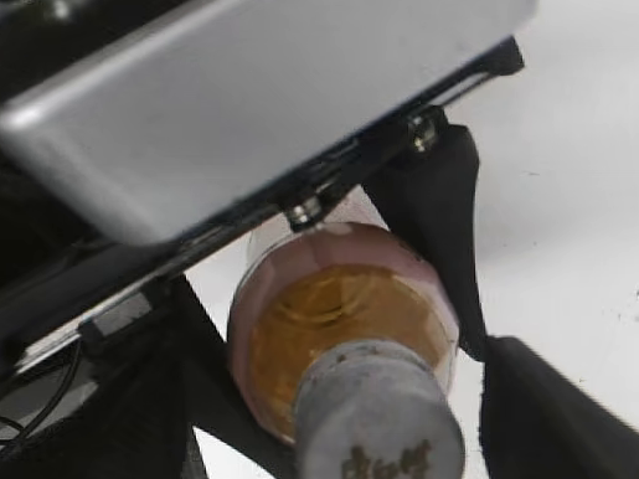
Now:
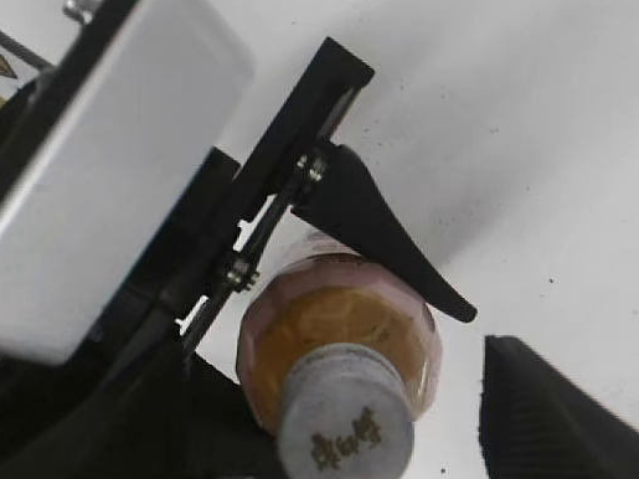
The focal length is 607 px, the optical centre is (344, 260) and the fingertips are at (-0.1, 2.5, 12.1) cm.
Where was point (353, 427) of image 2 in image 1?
[401, 455]
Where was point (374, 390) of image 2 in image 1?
[444, 425]
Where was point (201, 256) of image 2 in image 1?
[293, 181]
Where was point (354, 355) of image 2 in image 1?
[418, 368]
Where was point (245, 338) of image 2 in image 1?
[262, 281]
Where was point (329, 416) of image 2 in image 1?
[383, 432]
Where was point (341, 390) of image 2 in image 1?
[410, 409]
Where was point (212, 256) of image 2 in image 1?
[296, 184]
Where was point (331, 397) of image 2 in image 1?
[395, 413]
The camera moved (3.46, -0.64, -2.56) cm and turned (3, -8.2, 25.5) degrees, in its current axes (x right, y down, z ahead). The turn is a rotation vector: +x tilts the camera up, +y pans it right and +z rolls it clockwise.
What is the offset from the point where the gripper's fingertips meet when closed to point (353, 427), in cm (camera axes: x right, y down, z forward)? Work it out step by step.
Same point in image 1: (401, 455)
Lens distortion: small
Corrected for the turn = (401, 455) rotated by (-3, 8.2, -25.5) degrees = (580, 431)
Parallax in x = 580 - 353 = 227 px
Pixels from centre = 580 - 344 = 236 px
Depth = (focal length * move right - pixels from centre * move ahead) / parallax = (607 * 3.46 - 236 * (-2.56)) / 227 = (2100.22 - (-604.16)) / 227 = 2704.38 / 227 = 11.9 cm
Right of the camera = (x - centre x) * depth / focal length = (353 - 344) * 11.9 / 607 = 0.2 cm
Down from the camera = (y - centre y) * depth / focal length = (427 - 260) * 11.9 / 607 = 3.3 cm
Offset = (right, down, depth) - fingertips = (0.2, 3.3, 11.9) - (-0.1, 2.5, 12.1) = (0.3, 0.8, -0.2) cm
Between the fingers? yes
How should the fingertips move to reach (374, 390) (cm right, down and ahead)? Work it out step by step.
Same point in image 1: (444, 425)
Lens distortion: small
Corrected for the turn = (444, 425) rotated by (-3, 8.2, -25.5) degrees = (608, 384)
Parallax in x = 608 - 374 = 234 px
Pixels from centre = 608 - 344 = 264 px
Depth = (focal length * move right - pixels from centre * move ahead) / parallax = (607 * 3.46 - 264 * (-2.56)) / 234 = (2100.22 - (-675.84)) / 234 = 2776.06 / 234 = 11.9 cm
Right of the camera = (x - centre x) * depth / focal length = (374 - 344) * 11.9 / 607 = 0.6 cm
Down from the camera = (y - centre y) * depth / focal length = (390 - 260) * 11.9 / 607 = 2.5 cm
Offset = (right, down, depth) - fingertips = (0.6, 2.5, 11.9) - (-0.1, 2.5, 12.1) = (0.7, 0.0, -0.2) cm
Between the fingers? yes
